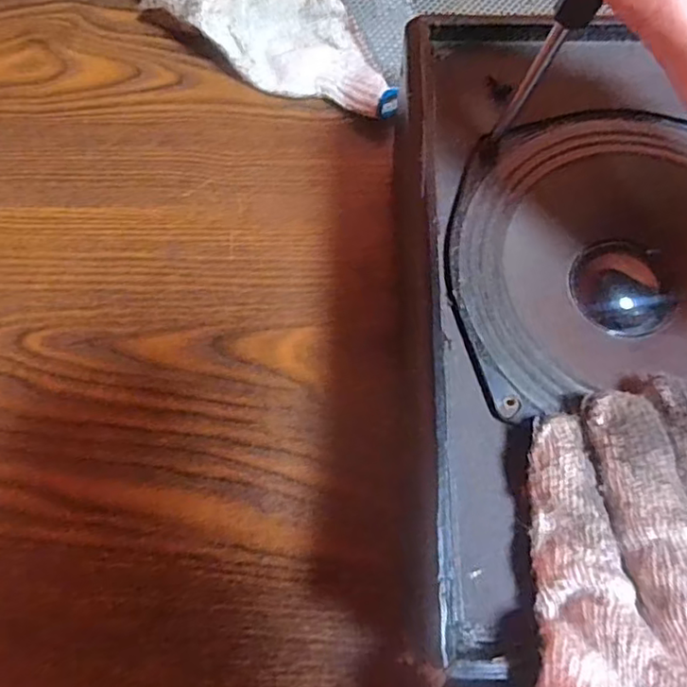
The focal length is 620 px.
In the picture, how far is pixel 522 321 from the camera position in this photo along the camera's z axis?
0.21 meters

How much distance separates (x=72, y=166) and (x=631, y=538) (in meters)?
0.32

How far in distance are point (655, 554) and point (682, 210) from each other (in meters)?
0.14

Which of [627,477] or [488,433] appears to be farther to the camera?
[488,433]

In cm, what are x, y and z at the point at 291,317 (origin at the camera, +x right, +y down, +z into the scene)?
(-2.6, -1.3, 30.7)

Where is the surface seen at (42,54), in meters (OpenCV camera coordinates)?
(-0.183, -0.176, 0.364)

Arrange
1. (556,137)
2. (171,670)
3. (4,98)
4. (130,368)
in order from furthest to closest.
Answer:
(4,98), (130,368), (171,670), (556,137)

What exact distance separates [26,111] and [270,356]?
0.21 meters

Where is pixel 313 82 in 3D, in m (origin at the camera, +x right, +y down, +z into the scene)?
(-0.017, -0.149, 0.343)

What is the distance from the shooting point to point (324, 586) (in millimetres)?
268

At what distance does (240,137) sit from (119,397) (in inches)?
6.12

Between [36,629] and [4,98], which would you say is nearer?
[36,629]

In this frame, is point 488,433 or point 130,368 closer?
point 488,433

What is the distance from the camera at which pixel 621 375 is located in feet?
0.69

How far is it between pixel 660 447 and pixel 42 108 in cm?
35.8

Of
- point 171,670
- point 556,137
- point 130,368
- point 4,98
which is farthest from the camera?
point 4,98

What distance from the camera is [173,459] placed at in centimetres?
28.7

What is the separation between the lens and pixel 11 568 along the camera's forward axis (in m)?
0.27

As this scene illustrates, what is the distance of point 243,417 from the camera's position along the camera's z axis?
29.1 cm

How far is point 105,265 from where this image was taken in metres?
0.32

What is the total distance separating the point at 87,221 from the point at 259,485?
167 mm

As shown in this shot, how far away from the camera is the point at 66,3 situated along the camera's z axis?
37.0cm

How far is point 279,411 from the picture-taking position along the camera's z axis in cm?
29.2
